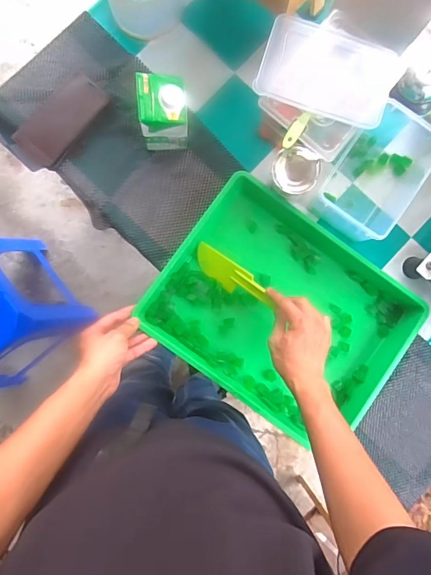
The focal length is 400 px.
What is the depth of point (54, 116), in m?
0.657
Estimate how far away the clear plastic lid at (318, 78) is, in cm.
59.9
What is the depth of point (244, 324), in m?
0.626
